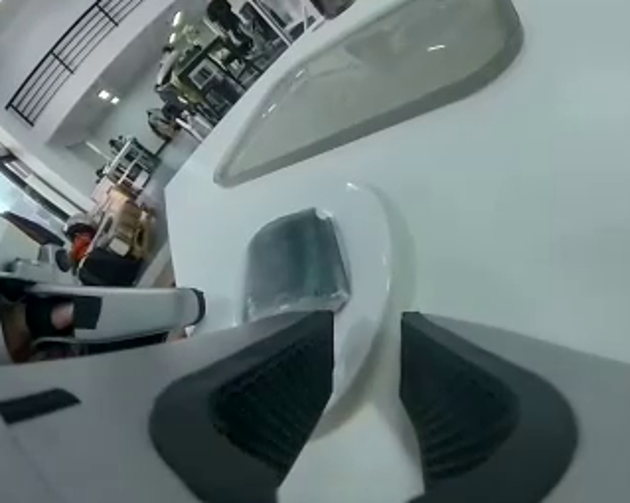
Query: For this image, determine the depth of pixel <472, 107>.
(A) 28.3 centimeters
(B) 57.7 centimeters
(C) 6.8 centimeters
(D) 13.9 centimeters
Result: (D)
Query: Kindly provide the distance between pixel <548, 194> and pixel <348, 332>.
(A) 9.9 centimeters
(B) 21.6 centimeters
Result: (A)
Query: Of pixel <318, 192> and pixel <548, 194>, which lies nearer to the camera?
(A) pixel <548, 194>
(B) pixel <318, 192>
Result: (A)
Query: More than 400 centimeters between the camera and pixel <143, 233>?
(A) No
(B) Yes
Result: (A)
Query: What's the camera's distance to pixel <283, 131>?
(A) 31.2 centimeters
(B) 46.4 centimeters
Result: (A)
